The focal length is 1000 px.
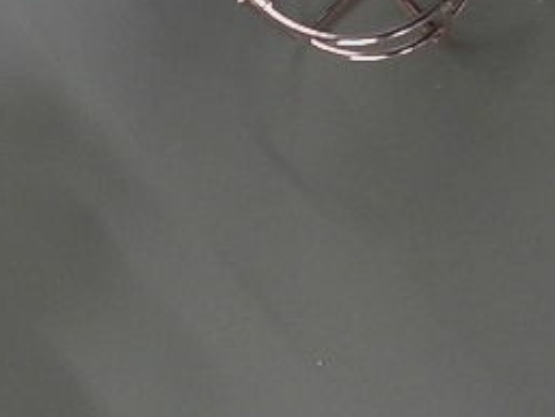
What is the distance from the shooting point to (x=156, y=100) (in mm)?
436

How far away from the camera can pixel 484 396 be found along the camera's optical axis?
42.0cm

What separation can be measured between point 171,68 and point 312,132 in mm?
68

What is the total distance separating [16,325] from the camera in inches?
17.80

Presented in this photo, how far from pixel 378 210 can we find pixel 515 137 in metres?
0.064

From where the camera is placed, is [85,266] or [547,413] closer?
[547,413]

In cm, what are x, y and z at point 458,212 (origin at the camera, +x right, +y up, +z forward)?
(7.5, -0.2, 41.7)

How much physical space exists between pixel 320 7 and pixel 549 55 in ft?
0.320

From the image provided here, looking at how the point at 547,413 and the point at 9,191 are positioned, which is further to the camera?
the point at 9,191

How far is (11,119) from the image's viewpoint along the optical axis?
0.447 metres

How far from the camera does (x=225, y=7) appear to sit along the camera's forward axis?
0.428 m

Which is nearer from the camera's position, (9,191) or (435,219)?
(435,219)

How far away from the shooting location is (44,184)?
0.446 meters

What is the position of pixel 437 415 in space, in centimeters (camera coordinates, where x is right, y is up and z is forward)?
(6.6, -8.5, 42.4)

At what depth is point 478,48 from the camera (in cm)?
41.2

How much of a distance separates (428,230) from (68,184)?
158mm

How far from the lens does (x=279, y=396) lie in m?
0.434

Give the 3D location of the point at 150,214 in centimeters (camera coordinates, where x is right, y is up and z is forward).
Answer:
(-5.5, -0.3, 43.9)

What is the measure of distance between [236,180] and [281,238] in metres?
0.032

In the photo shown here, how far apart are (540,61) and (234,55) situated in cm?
12.9

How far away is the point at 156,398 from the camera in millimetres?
443
